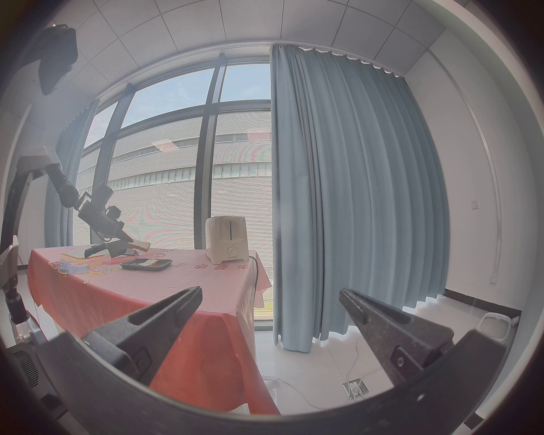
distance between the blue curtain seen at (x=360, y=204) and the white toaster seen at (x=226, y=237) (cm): 94.9
